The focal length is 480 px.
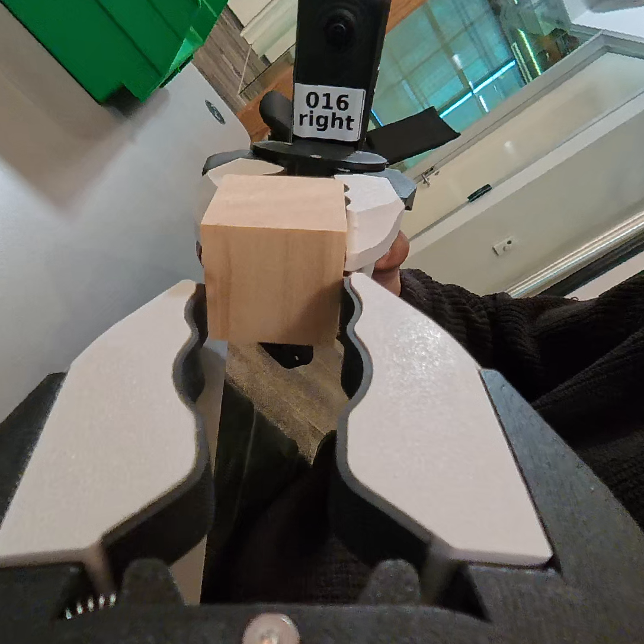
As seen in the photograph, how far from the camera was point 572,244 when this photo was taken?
321.9cm

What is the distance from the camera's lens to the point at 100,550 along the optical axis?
0.198 feet

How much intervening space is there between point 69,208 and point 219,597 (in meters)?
0.219

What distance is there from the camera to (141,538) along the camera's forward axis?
6.4 cm

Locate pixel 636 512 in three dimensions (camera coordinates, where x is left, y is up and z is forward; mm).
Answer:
(-154, -95, 256)

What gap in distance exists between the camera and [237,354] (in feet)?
5.721

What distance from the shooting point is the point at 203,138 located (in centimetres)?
47.9

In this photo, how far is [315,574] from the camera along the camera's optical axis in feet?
0.877

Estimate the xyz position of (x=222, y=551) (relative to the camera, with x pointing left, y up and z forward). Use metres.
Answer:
(0.058, -0.129, 0.266)

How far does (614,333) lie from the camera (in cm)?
38.1

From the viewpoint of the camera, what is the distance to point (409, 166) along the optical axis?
4112mm

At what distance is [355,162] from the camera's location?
9.48 inches

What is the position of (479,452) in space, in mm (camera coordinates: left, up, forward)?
(-24, -20, 78)
